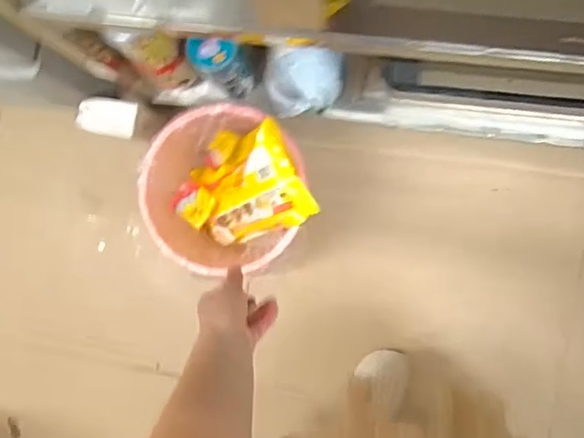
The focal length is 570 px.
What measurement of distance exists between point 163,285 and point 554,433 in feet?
2.731

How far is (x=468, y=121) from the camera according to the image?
3.310 feet

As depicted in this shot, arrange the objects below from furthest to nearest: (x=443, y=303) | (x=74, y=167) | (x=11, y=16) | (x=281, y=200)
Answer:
(x=443, y=303), (x=74, y=167), (x=281, y=200), (x=11, y=16)

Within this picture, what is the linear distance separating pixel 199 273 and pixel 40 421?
25.99 inches

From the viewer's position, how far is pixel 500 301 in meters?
1.272

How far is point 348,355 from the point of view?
54.03 inches

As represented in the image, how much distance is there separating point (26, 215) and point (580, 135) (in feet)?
3.608

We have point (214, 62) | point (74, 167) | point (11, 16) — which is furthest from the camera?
point (74, 167)

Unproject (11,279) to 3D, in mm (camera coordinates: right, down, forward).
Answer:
(-636, 137, 1258)

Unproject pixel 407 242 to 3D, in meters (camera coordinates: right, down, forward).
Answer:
(0.271, 0.053, 1.387)

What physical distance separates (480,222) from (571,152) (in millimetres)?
232

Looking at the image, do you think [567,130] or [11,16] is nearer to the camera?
[11,16]

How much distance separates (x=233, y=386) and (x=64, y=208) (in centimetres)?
88.3

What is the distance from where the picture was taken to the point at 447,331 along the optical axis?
1.312 m

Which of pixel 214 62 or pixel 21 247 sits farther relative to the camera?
pixel 21 247

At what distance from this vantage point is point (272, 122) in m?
0.888

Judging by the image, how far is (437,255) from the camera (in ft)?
4.461

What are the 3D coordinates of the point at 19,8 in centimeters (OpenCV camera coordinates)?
(-28.9, -22.4, 57.5)

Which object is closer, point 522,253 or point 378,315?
point 522,253

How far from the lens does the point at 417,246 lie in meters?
1.378

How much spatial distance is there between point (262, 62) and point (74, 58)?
344 millimetres

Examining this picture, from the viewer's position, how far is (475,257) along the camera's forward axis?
51.80 inches

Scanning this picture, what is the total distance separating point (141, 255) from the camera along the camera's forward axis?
122.9 cm
